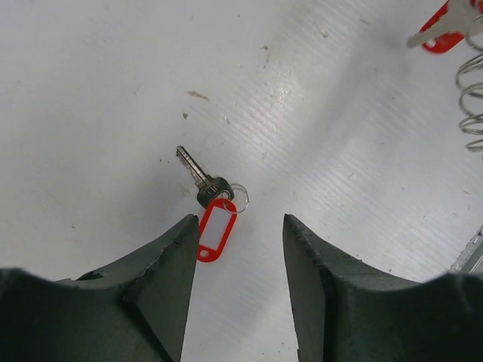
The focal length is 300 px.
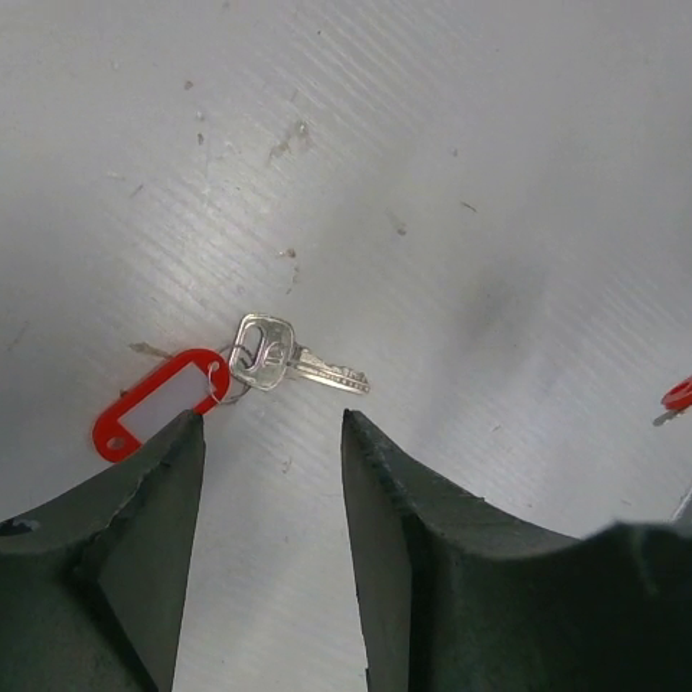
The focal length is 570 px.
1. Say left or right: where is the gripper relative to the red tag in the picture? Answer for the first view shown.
Left
